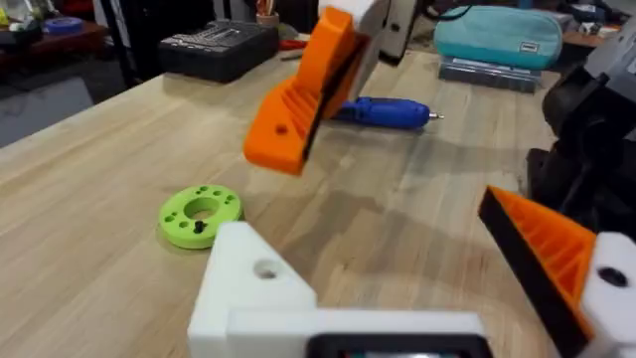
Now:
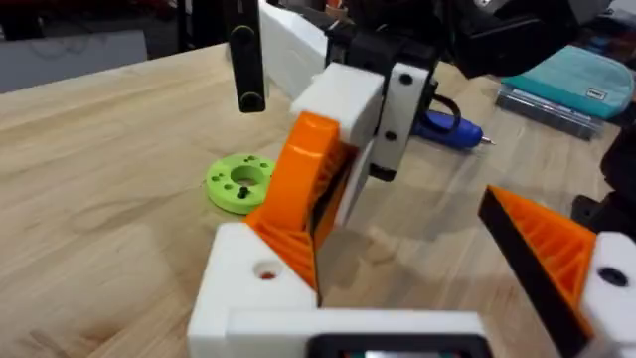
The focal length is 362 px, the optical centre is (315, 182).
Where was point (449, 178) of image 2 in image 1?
[406, 160]
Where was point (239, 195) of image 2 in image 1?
[196, 230]
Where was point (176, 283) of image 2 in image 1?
[146, 337]
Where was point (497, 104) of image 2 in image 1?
[440, 77]
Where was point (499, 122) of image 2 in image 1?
[445, 94]
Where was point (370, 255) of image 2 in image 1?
[342, 255]
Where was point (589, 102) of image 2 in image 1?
[525, 56]
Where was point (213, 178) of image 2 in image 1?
[166, 219]
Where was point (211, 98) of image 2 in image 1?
[155, 135]
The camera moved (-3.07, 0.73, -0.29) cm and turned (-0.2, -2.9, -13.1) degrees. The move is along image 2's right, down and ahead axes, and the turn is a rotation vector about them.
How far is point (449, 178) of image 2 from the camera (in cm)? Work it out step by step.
In image 1: (406, 160)
Lens distortion: small
With the camera's turn undone = (406, 160) rotated by (0.2, 2.9, 13.1) degrees = (428, 182)
Disparity in x = 428 - 449 = -21 px
Pixels from centre = 428 - 315 = 113 px
Depth = (focal length * move right - pixels from centre * move ahead) / disparity = (362 * (-3.07) - 113 * (-0.29)) / (-21) = (-1111.34 - (-32.77)) / (-21) = -1078.57 / (-21) = 51.4 cm
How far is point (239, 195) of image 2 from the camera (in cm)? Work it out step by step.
In image 1: (196, 230)
Lens distortion: small
With the camera's turn undone = (196, 230) rotated by (0.2, 2.9, 13.1) degrees = (208, 202)
Disparity in x = 208 - 239 = -31 px
Pixels from centre = 208 - 315 = -107 px
Depth = (focal length * move right - pixels from centre * move ahead) / disparity = (362 * (-3.07) - (-107) * (-0.29)) / (-31) = (-1111.34 - 31.03) / (-31) = -1142.37 / (-31) = 36.9 cm
